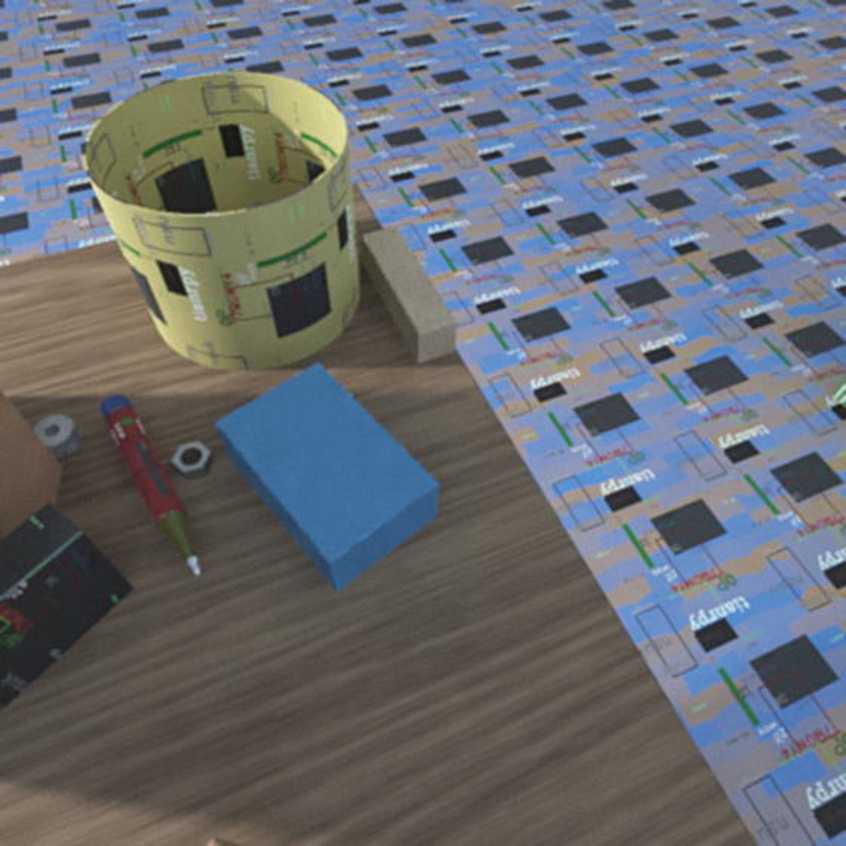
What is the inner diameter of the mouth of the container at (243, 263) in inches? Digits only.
4.9
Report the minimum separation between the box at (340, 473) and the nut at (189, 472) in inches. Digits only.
0.3
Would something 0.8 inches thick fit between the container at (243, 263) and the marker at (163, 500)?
yes
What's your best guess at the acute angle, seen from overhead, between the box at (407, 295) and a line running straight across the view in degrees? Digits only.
67
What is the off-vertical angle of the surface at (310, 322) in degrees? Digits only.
0
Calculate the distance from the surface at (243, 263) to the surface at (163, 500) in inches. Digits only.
4.6
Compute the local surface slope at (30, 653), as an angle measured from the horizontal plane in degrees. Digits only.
90
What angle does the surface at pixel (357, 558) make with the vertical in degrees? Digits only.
0
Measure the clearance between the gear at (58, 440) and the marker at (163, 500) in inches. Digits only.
0.5
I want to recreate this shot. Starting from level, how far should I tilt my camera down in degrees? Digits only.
54
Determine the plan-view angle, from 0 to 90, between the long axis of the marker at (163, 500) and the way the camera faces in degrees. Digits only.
35
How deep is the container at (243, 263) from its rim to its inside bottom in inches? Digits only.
4.0
